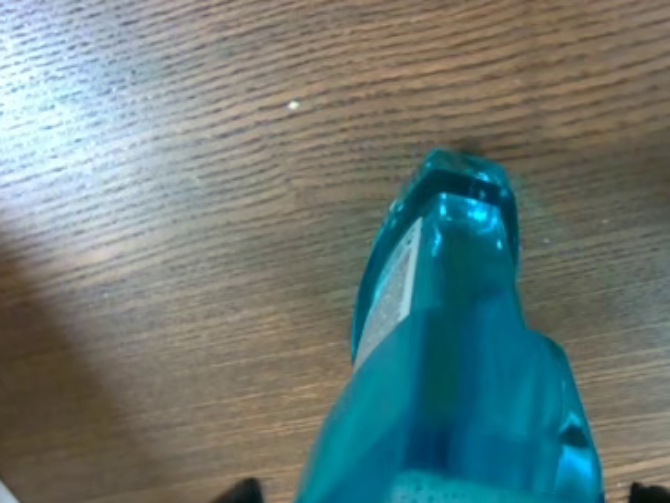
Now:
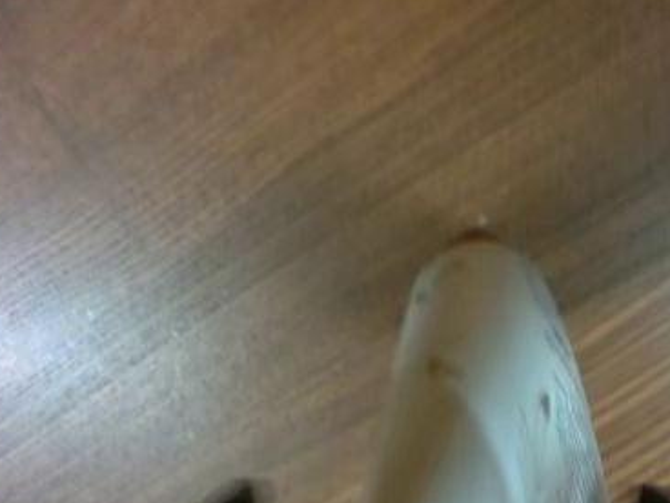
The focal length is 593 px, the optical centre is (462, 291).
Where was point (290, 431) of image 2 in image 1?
[587, 394]
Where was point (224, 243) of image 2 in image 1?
[643, 161]
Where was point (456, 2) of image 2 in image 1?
out of view
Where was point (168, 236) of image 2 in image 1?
[579, 124]
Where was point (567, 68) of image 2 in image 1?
out of view
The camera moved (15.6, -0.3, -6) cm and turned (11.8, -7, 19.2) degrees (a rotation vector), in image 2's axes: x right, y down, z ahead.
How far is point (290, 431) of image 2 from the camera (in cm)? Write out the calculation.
In image 1: (587, 394)
Lens distortion: small
Without the rotation = (587, 394) rotated by (-11.8, 7, -19.2) degrees = (724, 465)
Disparity in x = 724 - 290 = 434 px
Pixels from centre = 724 - 462 = 262 px
Depth = (focal length * move right - pixels from centre * move ahead) / disparity = (593 * 15.6 - 262 * (-6)) / 434 = (9250.8 - (-1572)) / 434 = 10822.8 / 434 = 24.9 cm
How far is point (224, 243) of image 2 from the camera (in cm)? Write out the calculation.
In image 1: (643, 161)
Lens distortion: small
Without the rotation = (643, 161) rotated by (-11.8, 7, -19.2) degrees = (683, 216)
Disparity in x = 683 - 224 = 459 px
Pixels from centre = 683 - 462 = 221 px
Depth = (focal length * move right - pixels from centre * move ahead) / disparity = (593 * 15.6 - 221 * (-6)) / 459 = (9250.8 - (-1326)) / 459 = 10576.8 / 459 = 23.0 cm
